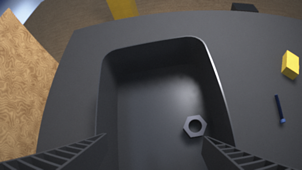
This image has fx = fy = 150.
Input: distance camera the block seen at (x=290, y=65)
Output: 21 cm
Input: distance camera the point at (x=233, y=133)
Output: 14 cm
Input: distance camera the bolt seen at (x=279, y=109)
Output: 20 cm
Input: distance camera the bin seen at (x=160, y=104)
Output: 25 cm
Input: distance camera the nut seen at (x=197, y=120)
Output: 22 cm
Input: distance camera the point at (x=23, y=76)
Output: 41 cm
